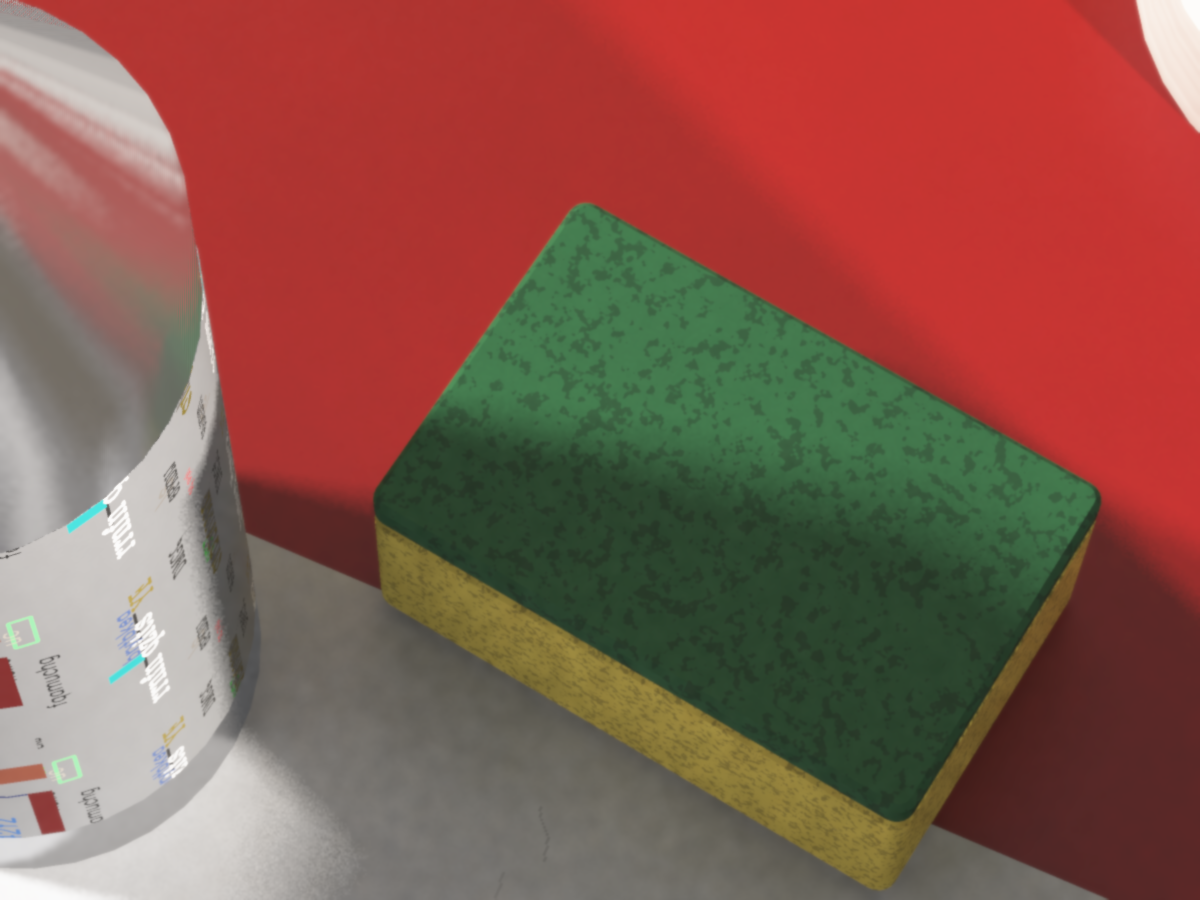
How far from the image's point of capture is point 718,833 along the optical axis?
0.61 meters

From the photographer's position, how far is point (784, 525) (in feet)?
1.93

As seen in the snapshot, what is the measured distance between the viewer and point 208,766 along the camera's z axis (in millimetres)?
609

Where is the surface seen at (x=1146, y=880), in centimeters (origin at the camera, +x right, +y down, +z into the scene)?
(8.1, 6.4, 61.1)

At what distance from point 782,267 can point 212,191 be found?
0.301 ft

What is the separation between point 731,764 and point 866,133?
0.12 m

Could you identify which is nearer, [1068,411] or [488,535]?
[488,535]

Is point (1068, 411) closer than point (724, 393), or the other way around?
point (724, 393)

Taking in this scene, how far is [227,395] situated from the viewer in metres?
0.64

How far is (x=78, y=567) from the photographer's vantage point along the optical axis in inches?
20.18

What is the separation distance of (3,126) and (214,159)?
7.69 inches

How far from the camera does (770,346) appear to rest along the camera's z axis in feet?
1.97

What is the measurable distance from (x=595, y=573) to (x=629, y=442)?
21 millimetres

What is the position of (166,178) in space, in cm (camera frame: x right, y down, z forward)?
(-5.2, -3.3, 49.2)

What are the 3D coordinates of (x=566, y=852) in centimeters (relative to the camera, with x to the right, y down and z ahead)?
(-0.5, 6.0, 61.0)

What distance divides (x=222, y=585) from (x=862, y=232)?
0.14 m

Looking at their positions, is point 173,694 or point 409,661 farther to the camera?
point 409,661

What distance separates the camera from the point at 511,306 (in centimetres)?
60.2

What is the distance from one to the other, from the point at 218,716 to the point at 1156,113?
0.604 ft

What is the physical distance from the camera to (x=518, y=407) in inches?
23.45

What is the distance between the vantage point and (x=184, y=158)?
0.66 metres
